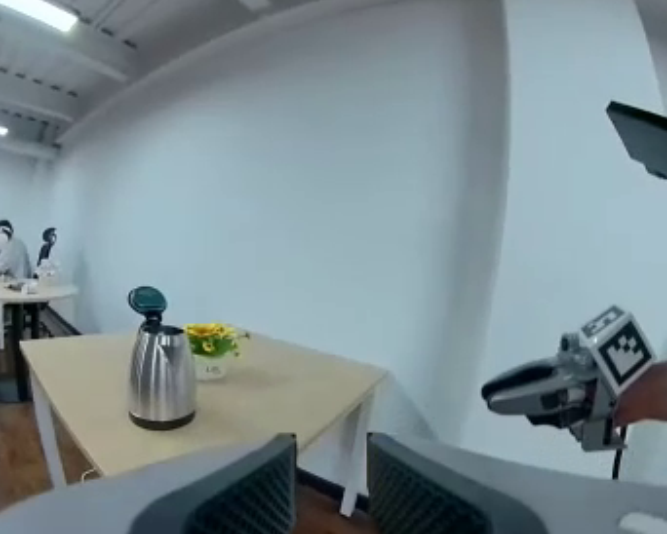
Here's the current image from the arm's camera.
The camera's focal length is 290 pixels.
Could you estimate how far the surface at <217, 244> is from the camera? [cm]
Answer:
Approximately 167.9 centimeters
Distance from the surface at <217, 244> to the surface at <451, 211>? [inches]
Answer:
Approximately 50.5 inches
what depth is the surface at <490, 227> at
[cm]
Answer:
Approximately 105.9 centimeters
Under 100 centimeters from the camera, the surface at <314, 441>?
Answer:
Yes
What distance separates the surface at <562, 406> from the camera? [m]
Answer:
Approximately 0.252 meters
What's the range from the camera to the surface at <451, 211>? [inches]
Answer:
Approximately 44.4 inches
